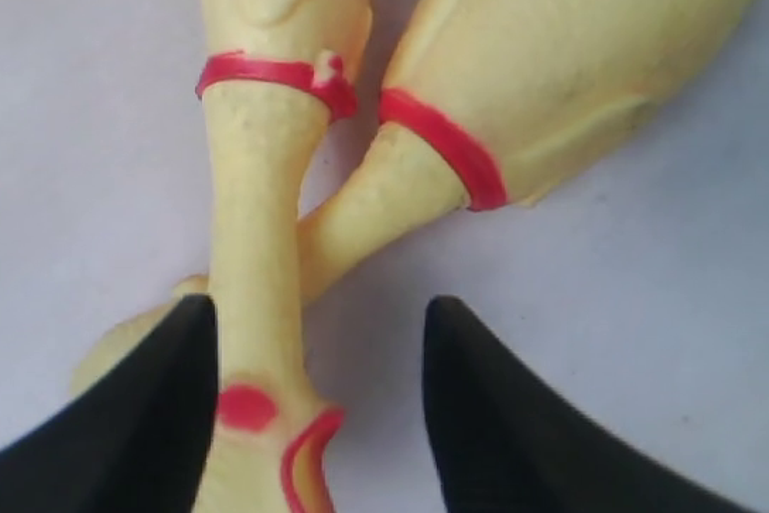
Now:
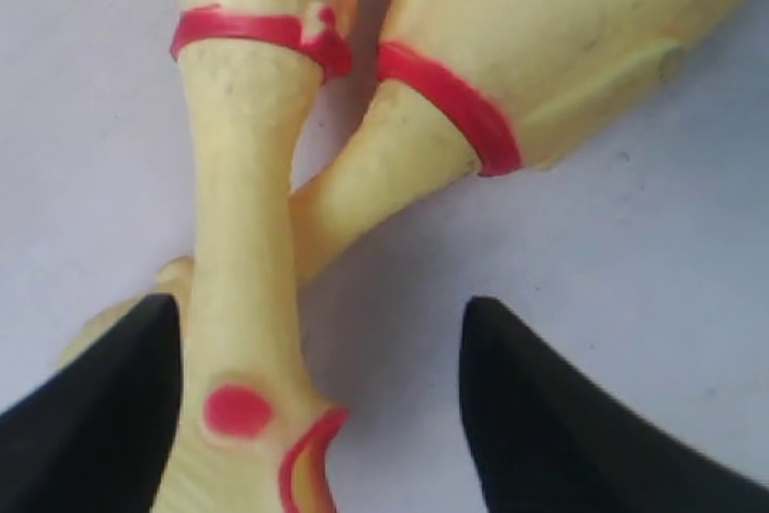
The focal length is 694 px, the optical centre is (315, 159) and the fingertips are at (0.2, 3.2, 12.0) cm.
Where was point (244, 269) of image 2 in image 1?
[255, 283]
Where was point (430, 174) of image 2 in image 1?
[424, 206]
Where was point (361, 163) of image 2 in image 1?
[362, 194]
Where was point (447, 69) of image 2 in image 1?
[441, 114]
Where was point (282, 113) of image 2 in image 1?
[293, 146]
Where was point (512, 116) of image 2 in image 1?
[498, 157]
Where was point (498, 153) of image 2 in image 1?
[485, 189]
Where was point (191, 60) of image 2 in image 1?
[214, 97]
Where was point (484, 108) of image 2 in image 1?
[473, 148]
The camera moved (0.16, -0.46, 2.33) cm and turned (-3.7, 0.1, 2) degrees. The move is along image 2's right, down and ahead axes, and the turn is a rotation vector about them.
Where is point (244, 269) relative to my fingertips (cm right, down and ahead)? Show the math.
Same point in image 1: (255, 283)
Lens distortion: small
With the camera's turn undone = (255, 283) rotated by (3.7, -0.1, -2) degrees = (258, 239)
Disparity in y = 239 − 269 = -30 px
Pixels from centre = 239 − 159 = 80 px
Depth = (focal length × move down − pixels from centre × move ahead) ÷ disparity = (694 × (-0.46) − 80 × 2.33) ÷ (-30) = (-319.24 − 186.4) ÷ (-30) = -505.64 ÷ (-30) = 16.9 cm
Right of the camera = (x − centre x) × depth ÷ focal length = (244 − 315) × 16.9 ÷ 694 = -1.7 cm
Down from the camera = (y − centre y) × depth ÷ focal length = (269 − 159) × 16.9 ÷ 694 = 2.7 cm
Offset = (right, down, depth) − fingertips = (-1.7, 2.7, 16.9) − (0.2, 3.2, 12.0) = (-1.9, -0.5, 4.9) cm
Between the fingers? no
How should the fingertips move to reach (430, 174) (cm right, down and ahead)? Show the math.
Same point in image 1: (424, 206)
Lens distortion: small
With the camera's turn undone = (424, 206) rotated by (3.7, -0.1, -2) degrees = (423, 157)
Disparity in y = 157 − 174 = -17 px
Pixels from centre = 157 − 159 = -2 px
Depth = (focal length × move down − pixels from centre × move ahead) ÷ disparity = (694 × (-0.46) − (-2) × 2.33) ÷ (-17) = (-319.24 − (-4.66)) ÷ (-17) = -314.58 ÷ (-17) = 18.5 cm
Right of the camera = (x − centre x) × depth ÷ focal length = (430 − 315) × 18.5 ÷ 694 = 3.1 cm
Down from the camera = (y − centre y) × depth ÷ focal length = (174 − 159) × 18.5 ÷ 694 = 0.4 cm
Offset = (right, down, depth) − fingertips = (3.1, 0.4, 18.5) − (0.2, 3.2, 12.0) = (2.9, -2.8, 6.5) cm
Between the fingers? no
